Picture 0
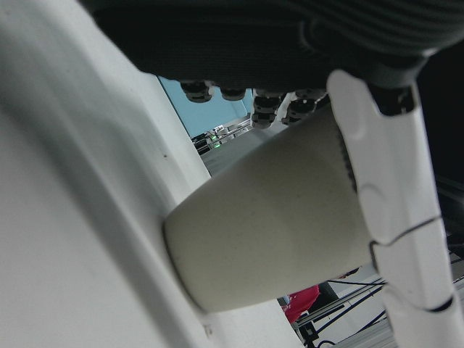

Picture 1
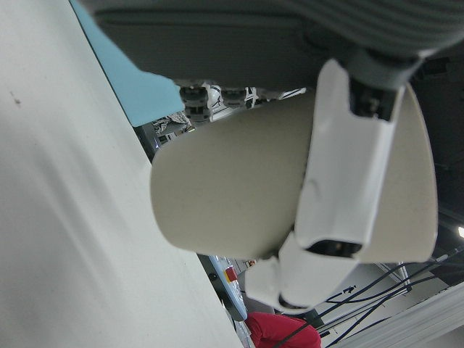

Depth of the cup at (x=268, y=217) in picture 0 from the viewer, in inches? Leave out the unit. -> 5.3
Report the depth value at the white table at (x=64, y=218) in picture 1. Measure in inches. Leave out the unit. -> 8.1
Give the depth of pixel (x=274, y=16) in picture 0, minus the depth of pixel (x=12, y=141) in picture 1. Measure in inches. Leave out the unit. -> -4.6
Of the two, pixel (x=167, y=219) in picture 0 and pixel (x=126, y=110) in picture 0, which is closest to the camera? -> pixel (x=167, y=219) in picture 0
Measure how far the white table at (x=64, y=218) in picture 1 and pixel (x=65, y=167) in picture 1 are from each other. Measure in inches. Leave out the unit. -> 1.9
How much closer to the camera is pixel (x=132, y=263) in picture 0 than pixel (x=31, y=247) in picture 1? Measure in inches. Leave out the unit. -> 2.1
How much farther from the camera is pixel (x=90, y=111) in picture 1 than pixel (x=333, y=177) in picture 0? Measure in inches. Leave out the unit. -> 8.6
